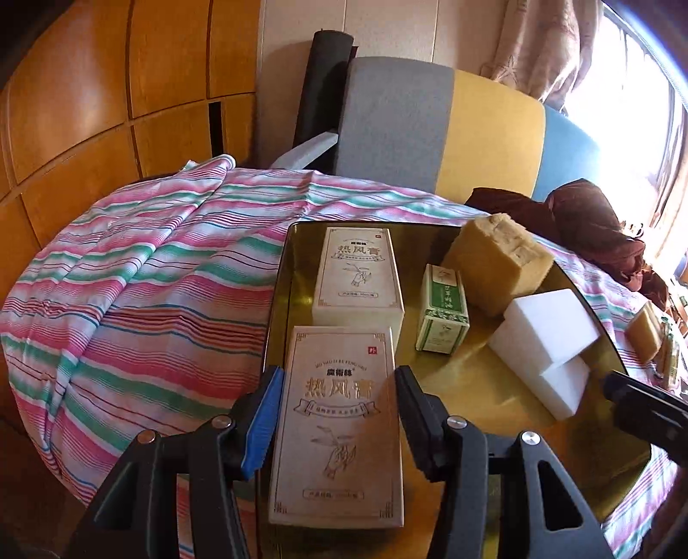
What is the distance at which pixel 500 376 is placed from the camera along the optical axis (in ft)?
0.560

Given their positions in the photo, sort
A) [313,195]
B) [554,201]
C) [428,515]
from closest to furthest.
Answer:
[428,515], [313,195], [554,201]

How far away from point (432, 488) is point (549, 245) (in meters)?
0.455

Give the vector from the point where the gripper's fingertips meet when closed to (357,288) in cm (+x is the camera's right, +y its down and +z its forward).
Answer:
(1.2, -4.2, 2.5)

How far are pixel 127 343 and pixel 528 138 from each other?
3.793 feet

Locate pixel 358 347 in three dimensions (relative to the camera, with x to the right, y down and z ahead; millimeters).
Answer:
(10, 23, 125)

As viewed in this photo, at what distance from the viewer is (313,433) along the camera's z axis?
0.314 ft

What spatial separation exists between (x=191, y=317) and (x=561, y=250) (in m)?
0.569

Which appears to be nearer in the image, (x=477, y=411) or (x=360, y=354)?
(x=360, y=354)

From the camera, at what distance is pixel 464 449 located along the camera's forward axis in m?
0.062

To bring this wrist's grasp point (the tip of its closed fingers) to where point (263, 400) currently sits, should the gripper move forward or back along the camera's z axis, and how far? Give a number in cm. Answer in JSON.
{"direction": "back", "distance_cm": 4.0}

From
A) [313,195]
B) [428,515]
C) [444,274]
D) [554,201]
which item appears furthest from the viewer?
[554,201]

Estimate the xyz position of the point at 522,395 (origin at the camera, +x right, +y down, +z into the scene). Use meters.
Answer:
(0.141, 0.073, 0.157)

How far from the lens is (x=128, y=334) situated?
17.9 centimetres

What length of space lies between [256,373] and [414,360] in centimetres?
11.1

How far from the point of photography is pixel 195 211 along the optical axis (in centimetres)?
33.3

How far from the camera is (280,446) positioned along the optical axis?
0.091 meters

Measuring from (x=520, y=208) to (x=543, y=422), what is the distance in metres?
0.495

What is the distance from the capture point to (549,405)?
141 mm

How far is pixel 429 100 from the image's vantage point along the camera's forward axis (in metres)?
0.675

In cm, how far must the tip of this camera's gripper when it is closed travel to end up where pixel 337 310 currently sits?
3.2

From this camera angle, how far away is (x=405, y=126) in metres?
0.745

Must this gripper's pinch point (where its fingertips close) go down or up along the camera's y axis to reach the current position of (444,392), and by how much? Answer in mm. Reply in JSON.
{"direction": "down", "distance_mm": 28}

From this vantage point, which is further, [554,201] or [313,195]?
[554,201]

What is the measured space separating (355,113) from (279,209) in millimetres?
702

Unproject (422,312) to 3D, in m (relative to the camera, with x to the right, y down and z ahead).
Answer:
(0.059, 0.008, 0.180)

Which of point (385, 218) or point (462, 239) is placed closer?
point (462, 239)
